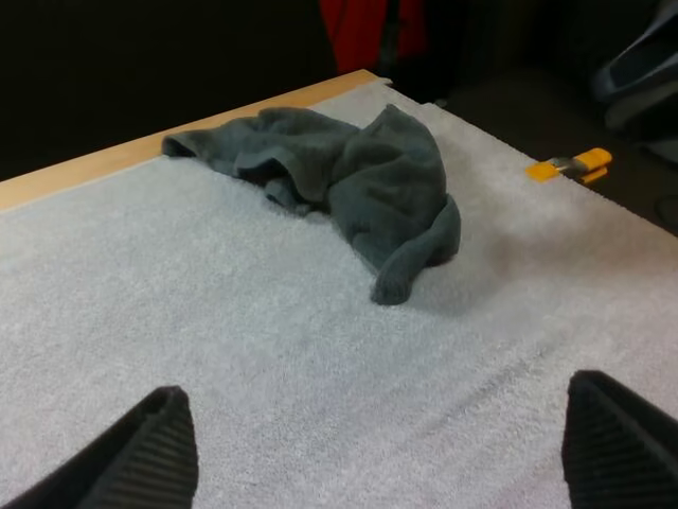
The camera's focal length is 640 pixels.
1. Estimate the camera's range to the towel located at column 350, row 180.
A) 12.4in B) 25.5in
B
2. Estimate the camera's range to point column 76, row 90.
A) 22.1in B) 37.3in
B
3. Estimate the camera's range to point column 132, row 19.
A) 37.1in B) 83.9in C) 55.8in
A
4. Estimate the camera's range to point column 255, row 185.
A) 27.5in B) 51.3in
A
5. Estimate the camera's range to point column 351, row 266.
A) 45.5in B) 85.8in C) 12.8in D) 24.1in
D
6. Estimate the camera's range to point column 58, row 214.
A) 25.0in B) 11.4in C) 5.2in D) 2.4in
A
7. Distance, point column 184, row 85 to the towel located at column 350, row 180?
A) 11.5in B) 19.9in
B
